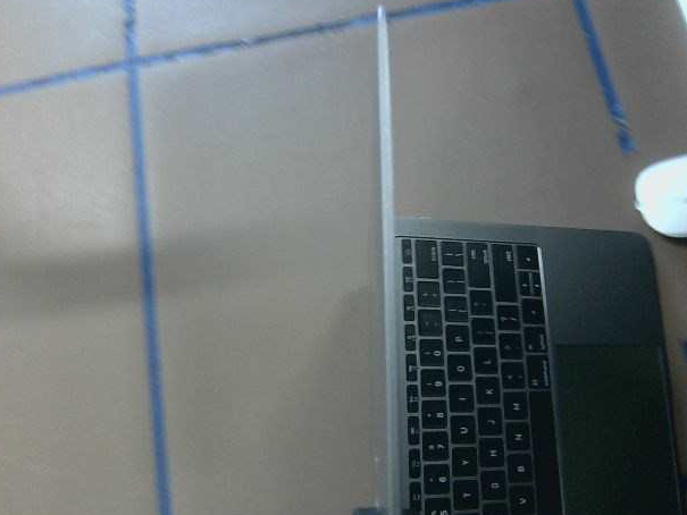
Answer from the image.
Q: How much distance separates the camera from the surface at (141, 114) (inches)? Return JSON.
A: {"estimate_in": 18.3}
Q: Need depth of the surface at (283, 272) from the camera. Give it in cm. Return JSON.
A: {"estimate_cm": 41.9}
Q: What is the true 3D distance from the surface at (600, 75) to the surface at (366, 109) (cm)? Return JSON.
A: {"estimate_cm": 19.4}
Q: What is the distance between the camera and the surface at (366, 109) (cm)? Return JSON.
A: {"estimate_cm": 44.5}
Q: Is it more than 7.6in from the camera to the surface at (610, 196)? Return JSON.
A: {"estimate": true}
